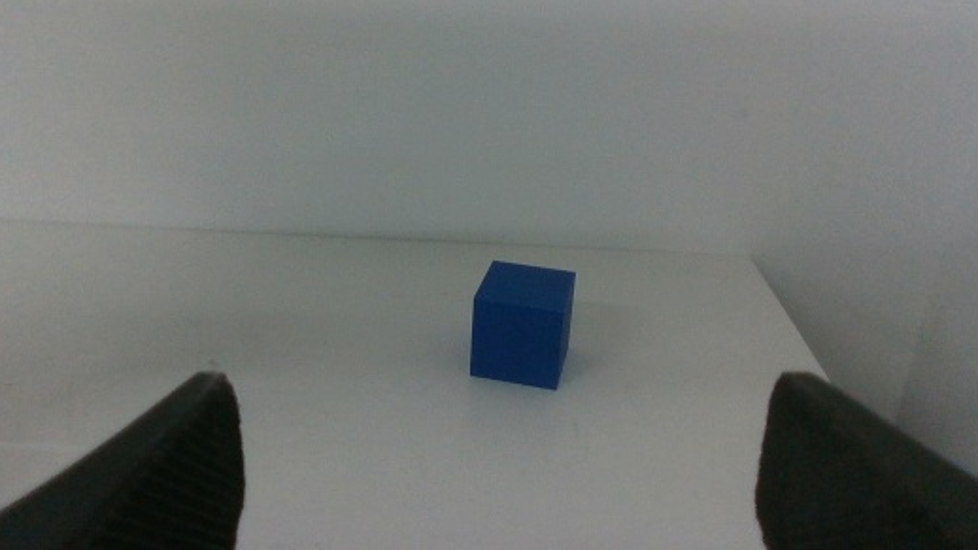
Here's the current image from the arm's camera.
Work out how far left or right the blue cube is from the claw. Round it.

right: 3 centimetres

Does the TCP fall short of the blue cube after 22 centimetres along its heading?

yes

